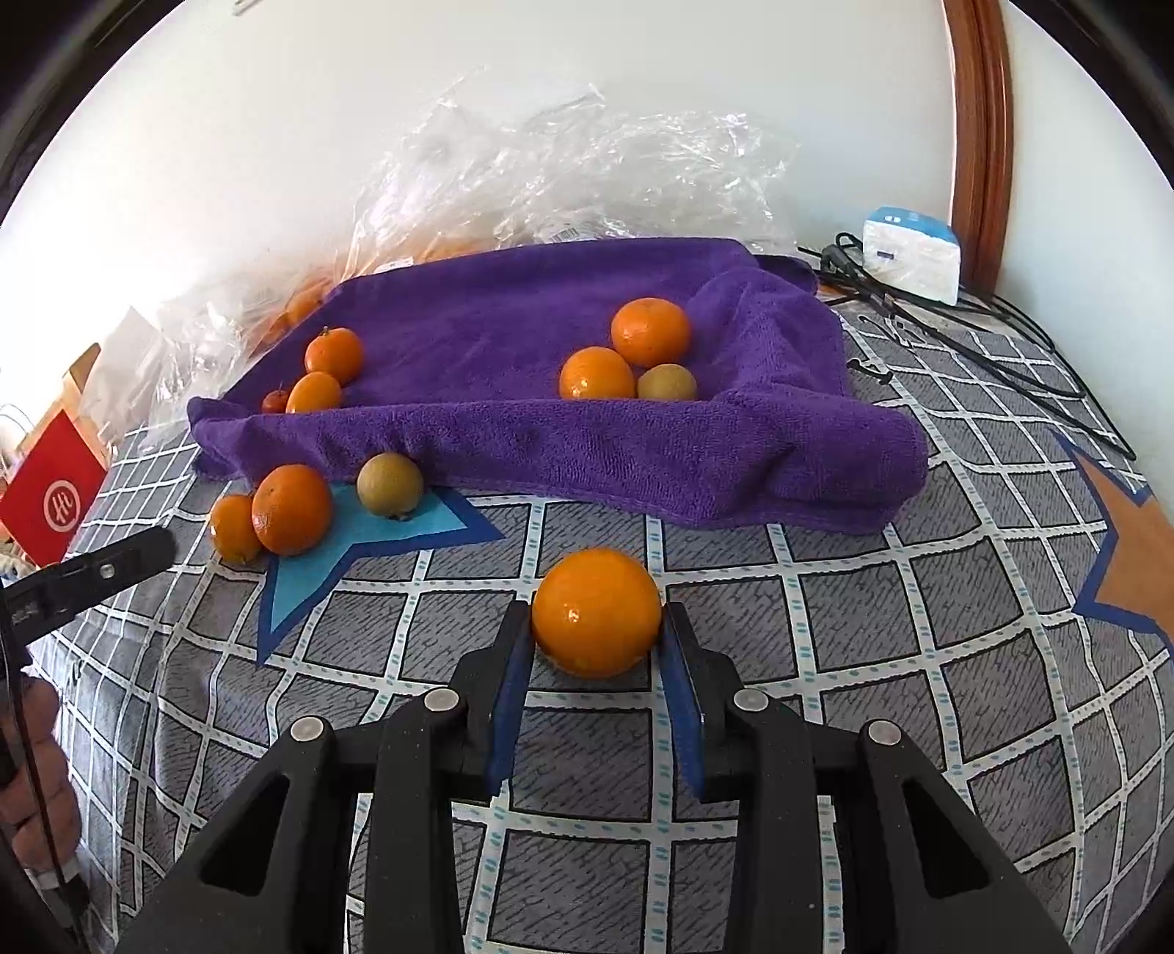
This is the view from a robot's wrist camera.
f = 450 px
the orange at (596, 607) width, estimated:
3cm.
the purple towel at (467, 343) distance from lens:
26cm.
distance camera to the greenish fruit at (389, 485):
16cm.
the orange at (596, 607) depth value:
10cm.
